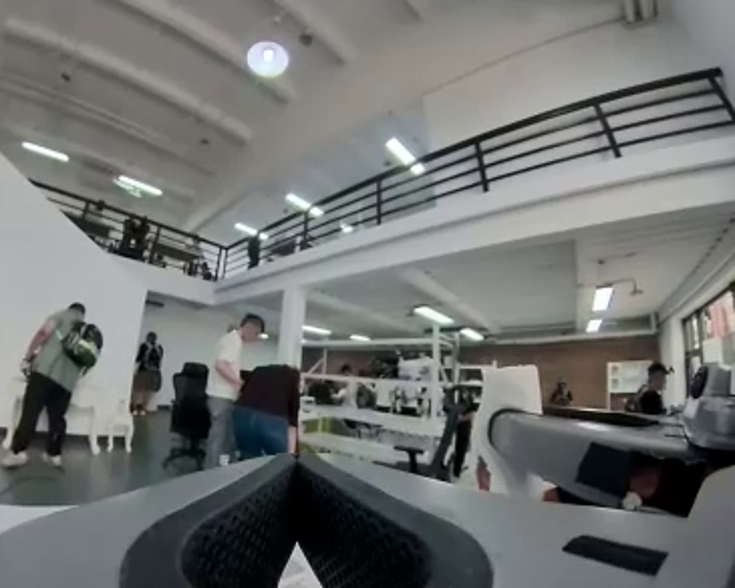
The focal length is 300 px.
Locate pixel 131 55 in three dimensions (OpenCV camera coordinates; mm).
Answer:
(-3745, -4283, 3438)

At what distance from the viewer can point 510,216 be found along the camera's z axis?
110.74 inches

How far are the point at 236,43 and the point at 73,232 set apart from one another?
3.99 meters

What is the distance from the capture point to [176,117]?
4.90 meters

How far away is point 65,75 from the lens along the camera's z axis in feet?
9.94

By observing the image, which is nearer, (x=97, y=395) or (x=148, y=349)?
(x=97, y=395)

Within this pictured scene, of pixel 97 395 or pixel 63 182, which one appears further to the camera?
pixel 63 182

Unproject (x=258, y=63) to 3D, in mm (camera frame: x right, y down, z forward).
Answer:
(-1209, -2956, 3161)

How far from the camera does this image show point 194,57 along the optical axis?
3.91 m

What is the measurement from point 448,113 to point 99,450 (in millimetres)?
5732

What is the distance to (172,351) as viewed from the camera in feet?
16.67

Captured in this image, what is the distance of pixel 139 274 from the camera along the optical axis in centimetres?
422.4

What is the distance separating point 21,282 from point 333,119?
502.6 centimetres

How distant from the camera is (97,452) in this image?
7.061ft

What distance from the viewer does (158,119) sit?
15.813ft

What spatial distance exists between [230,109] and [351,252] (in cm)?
437.7

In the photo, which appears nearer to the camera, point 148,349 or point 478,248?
point 478,248

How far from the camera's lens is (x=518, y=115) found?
3165 mm

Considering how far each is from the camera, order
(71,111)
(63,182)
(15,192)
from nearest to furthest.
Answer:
1. (15,192)
2. (71,111)
3. (63,182)

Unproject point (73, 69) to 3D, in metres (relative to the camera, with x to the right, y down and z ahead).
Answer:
(-4.930, -4.260, 3.102)

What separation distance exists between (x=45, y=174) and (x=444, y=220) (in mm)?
9266

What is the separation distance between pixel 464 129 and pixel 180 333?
19.396 ft

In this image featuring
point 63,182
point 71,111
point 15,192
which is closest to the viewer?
point 15,192
